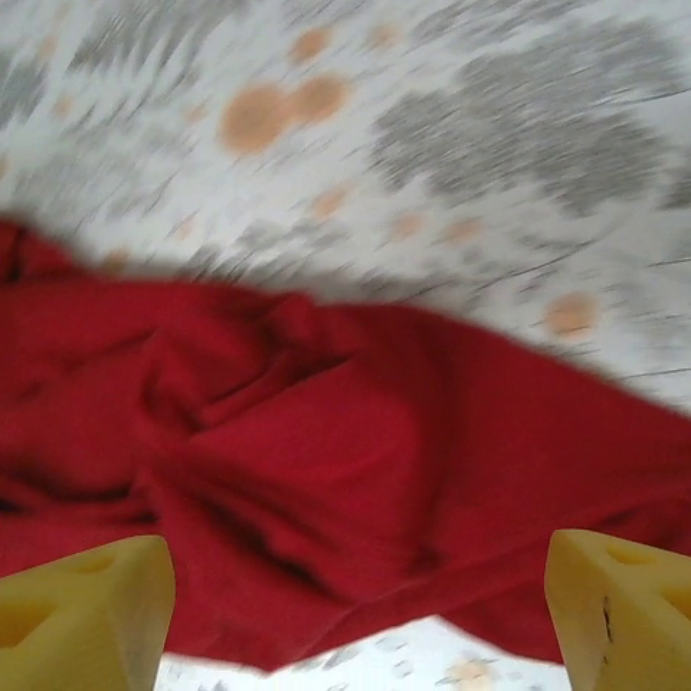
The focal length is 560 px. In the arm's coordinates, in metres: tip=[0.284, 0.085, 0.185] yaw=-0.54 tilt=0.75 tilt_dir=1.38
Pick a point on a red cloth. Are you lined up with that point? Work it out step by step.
Red cloth: pixel (350, 471)
Going straight down, the gripper lands at: (469, 516)
Gap right in the image ≈ -0.041 m
Gap up in the image ≈ 0.018 m
Image right, in the arm's axes = (cos(yaw), sin(yaw)) = (cos(-0.54), sin(-0.54)) = (0.858, -0.514)
Image up, in the arm's axes = (-sin(yaw), cos(yaw)) = (0.514, 0.858)
Move = gap right × image right + gap up × image up = -0.041 × (0.858, -0.514) + 0.018 × (0.514, 0.858) = (-0.026, 0.037) m
Target = tip + move = (0.284, 0.085) + (-0.026, 0.037) = (0.258, 0.122) m
Distance to move = √((-0.026)² + 0.037²) = 0.045 m
Lined up (within 0.02 m)? 0.045 ≥ 0.02, so no
